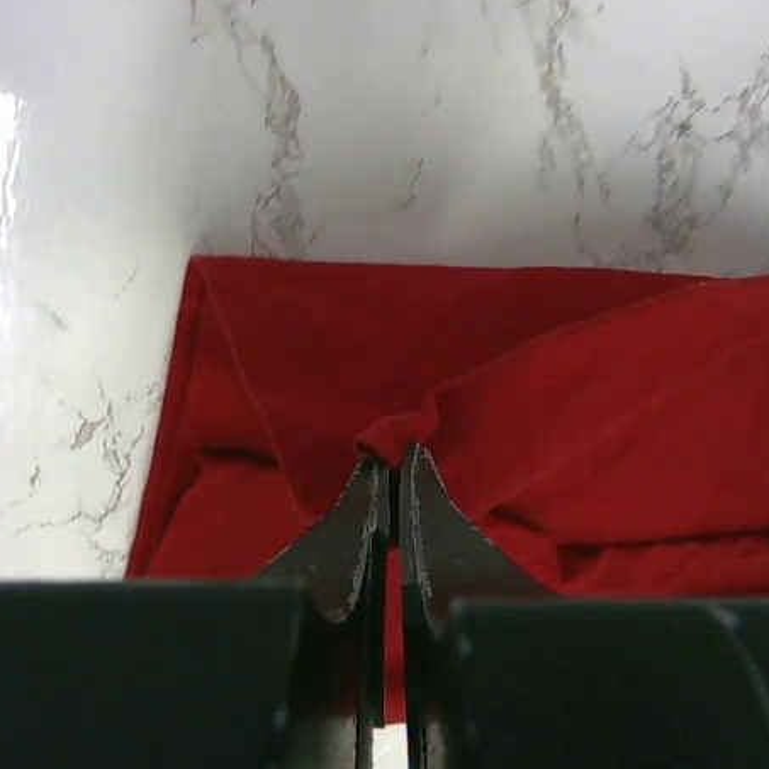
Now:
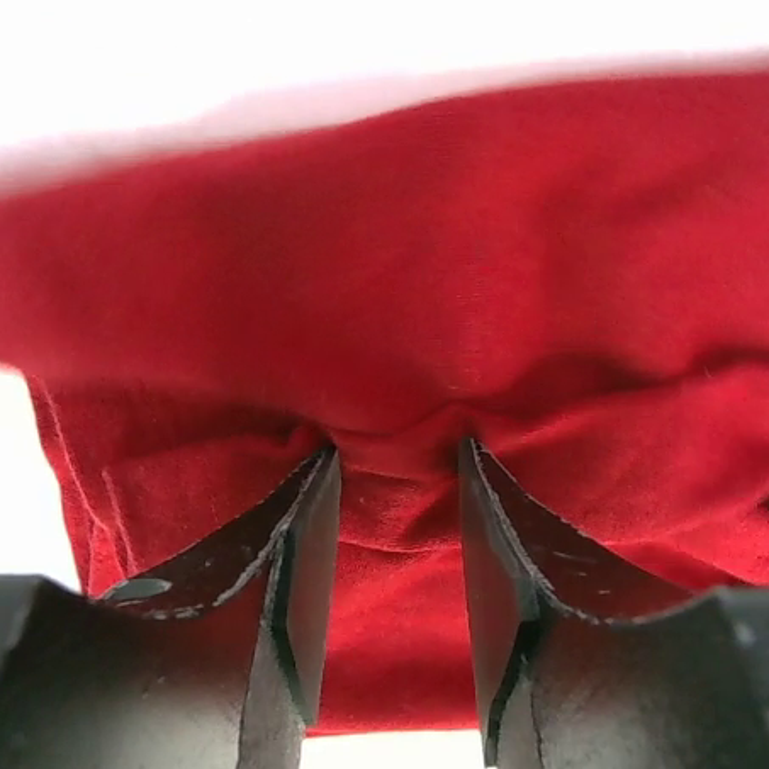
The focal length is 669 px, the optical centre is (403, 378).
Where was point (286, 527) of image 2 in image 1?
on the gripper
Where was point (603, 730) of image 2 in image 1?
on the gripper
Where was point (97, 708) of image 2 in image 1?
on the gripper
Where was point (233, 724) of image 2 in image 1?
on the gripper
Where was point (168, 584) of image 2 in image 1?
on the gripper
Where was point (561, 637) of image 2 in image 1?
on the gripper
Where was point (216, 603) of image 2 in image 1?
on the gripper
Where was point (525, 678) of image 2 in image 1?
on the gripper
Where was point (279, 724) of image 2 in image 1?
on the gripper
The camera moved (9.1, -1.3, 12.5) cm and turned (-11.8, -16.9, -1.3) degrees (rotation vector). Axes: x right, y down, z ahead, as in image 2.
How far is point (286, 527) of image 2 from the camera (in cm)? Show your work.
Same point in image 1: it moves with the camera, so can't triangulate
Estimated depth ≈ 9.7 cm
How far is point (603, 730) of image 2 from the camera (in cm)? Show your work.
Same point in image 1: it moves with the camera, so can't triangulate
Estimated depth ≈ 5.2 cm
